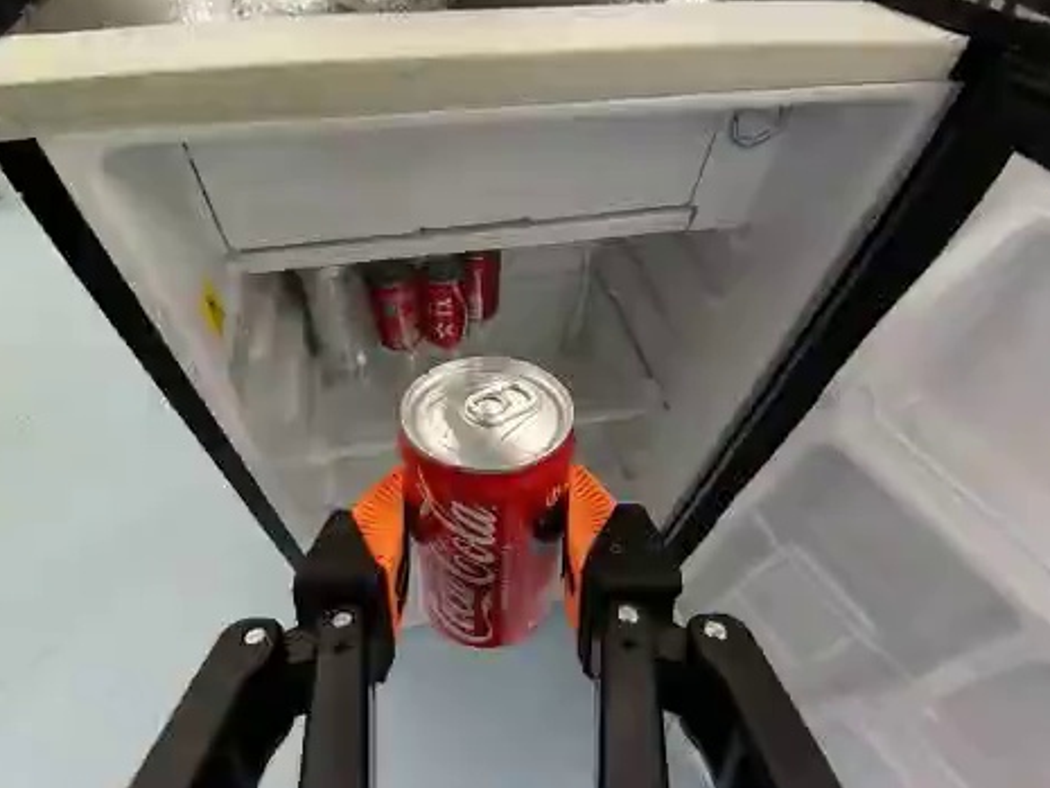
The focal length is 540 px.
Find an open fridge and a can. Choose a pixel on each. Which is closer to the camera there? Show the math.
Open fridge: pixel (466, 59), depth: about 21.6 cm
Can: pixel (482, 561), depth: about 14.3 cm
Compare the depths: 14.3 < 21.6
Closer: can
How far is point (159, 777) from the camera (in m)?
0.092
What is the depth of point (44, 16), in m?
0.234
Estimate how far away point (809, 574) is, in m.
0.385
